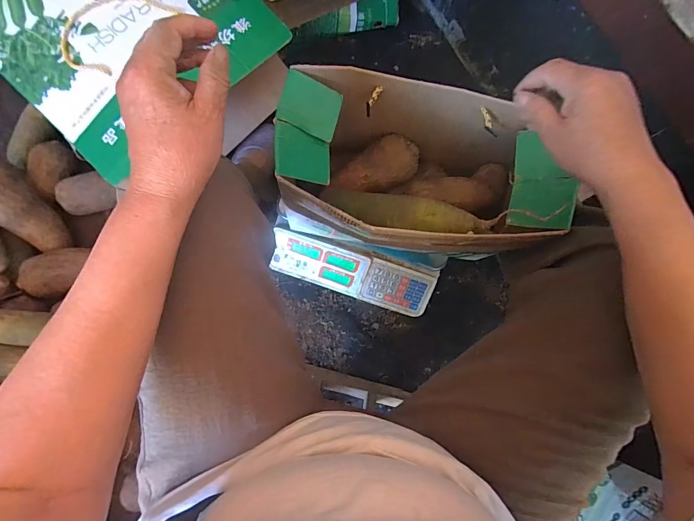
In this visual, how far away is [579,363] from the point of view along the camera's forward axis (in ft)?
1.135

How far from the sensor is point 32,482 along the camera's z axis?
214 mm

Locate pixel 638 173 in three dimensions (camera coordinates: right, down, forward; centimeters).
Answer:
(21.2, -6.3, 27.1)

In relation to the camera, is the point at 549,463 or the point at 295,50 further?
the point at 295,50

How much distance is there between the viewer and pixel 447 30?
2.579 ft

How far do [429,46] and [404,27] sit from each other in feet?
0.220

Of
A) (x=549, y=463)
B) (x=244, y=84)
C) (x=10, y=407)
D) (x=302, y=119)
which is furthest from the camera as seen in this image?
(x=244, y=84)

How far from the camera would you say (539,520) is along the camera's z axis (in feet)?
1.124

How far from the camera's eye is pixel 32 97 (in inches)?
20.06

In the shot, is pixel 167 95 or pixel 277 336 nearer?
pixel 167 95

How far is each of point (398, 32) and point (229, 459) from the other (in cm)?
83.1

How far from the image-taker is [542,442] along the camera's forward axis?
32.9 centimetres

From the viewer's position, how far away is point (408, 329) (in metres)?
0.733

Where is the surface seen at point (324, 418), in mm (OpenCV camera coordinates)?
(-22, 153, 360)

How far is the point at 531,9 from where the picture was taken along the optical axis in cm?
60.7

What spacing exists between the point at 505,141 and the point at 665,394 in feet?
1.246

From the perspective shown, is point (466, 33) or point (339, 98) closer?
point (339, 98)

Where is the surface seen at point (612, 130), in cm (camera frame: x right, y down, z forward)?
(19.7, -9.7, 27.7)

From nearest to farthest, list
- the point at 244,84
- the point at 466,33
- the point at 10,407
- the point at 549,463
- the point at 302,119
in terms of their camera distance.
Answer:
the point at 10,407, the point at 549,463, the point at 302,119, the point at 244,84, the point at 466,33

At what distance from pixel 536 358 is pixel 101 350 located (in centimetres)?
37.5

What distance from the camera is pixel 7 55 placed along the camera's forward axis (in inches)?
19.81

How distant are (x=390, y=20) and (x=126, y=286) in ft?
2.519

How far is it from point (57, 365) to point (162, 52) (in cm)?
20.3
